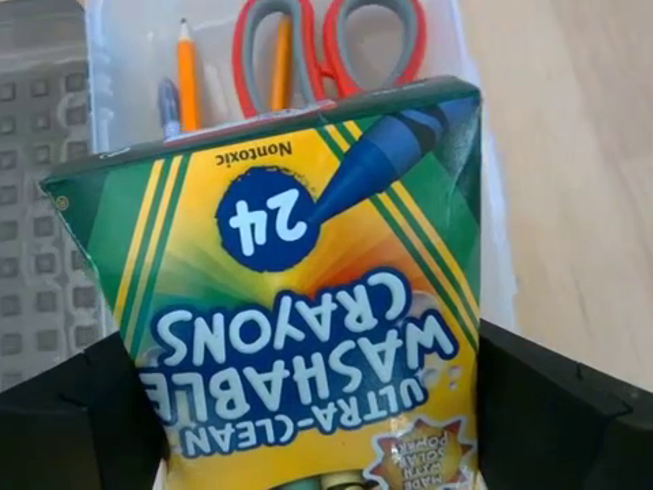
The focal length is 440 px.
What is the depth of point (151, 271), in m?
0.07
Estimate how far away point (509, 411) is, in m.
0.08
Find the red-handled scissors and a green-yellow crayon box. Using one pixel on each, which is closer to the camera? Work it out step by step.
Red-handled scissors: pixel (309, 70), depth ≈ 16.5 cm
Green-yellow crayon box: pixel (276, 232), depth ≈ 7.2 cm
Depths: 7.2 < 16.5
Answer: green-yellow crayon box
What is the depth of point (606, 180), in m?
0.15
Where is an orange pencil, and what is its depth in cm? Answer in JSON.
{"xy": [185, 53], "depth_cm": 19.0}
